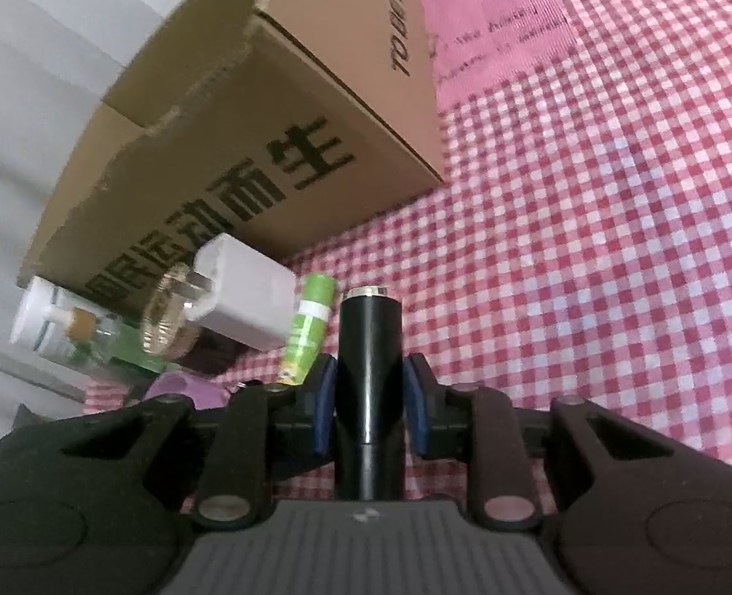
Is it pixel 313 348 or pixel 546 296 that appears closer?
pixel 546 296

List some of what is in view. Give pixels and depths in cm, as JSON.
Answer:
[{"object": "cardboard box", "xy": [256, 129], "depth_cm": 17.5}, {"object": "black cylinder", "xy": [368, 369], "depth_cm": 13.5}, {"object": "checked tabletop", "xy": [651, 220], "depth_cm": 14.1}]

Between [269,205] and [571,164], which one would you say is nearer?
[571,164]

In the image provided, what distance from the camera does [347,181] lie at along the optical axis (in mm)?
207

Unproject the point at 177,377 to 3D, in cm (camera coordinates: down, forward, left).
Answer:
(4.7, 26.2, 10.8)

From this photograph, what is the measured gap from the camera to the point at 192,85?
1.296 ft

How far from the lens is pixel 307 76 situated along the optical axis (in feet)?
0.51

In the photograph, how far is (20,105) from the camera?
1.07 m

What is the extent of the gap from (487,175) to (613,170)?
5.5cm

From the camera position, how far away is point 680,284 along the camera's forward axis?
5.05 inches

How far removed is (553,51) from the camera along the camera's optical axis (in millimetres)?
194

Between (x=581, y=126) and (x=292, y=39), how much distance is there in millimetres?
116

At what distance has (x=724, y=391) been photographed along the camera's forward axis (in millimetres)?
109

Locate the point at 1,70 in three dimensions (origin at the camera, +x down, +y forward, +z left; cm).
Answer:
(-64.4, 101.6, 109.4)

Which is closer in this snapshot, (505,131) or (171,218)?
(505,131)

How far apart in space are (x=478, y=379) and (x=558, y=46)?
0.16m

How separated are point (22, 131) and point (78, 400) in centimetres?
78.6

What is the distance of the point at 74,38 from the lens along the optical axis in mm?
1210
